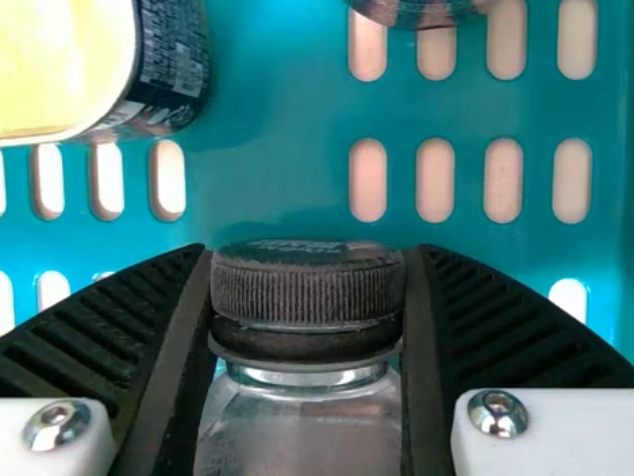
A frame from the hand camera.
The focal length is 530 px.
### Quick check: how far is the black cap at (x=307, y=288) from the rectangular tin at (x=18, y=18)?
71 mm

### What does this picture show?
A gripper with black ribbed fingers holds a clear bottle by its black cap, above a teal slotted surface with a gold-topped container lying at the upper left.

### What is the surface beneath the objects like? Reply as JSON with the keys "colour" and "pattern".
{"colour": "teal", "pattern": "rows of rounded slots"}

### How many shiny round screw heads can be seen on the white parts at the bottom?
Two screw heads

